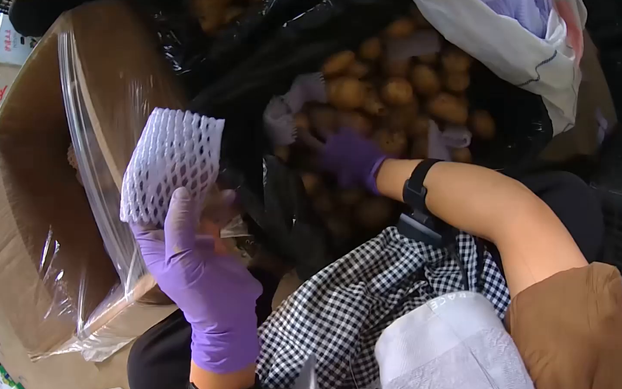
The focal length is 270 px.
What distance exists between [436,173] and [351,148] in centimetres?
15.4

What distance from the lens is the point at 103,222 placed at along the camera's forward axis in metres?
0.239

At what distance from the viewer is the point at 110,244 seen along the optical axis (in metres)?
0.244

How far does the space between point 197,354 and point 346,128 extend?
0.372 metres

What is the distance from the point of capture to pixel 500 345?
117mm

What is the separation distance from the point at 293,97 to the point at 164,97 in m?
0.211

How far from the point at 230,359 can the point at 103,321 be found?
0.853ft

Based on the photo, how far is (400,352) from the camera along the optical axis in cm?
16.6

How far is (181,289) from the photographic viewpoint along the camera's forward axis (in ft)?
0.480

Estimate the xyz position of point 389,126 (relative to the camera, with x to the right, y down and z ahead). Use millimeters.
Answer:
(147, -129, 472)

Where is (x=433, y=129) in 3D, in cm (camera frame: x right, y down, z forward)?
(20.4, -11.2, 40.4)

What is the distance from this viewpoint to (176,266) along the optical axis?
14.4 centimetres

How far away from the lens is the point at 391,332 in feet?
0.596

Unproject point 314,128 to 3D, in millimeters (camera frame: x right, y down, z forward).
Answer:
(6, -113, 444)

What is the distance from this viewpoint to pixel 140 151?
17.5 cm

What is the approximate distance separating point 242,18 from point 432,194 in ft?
0.962

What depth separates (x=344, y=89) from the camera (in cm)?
40.7
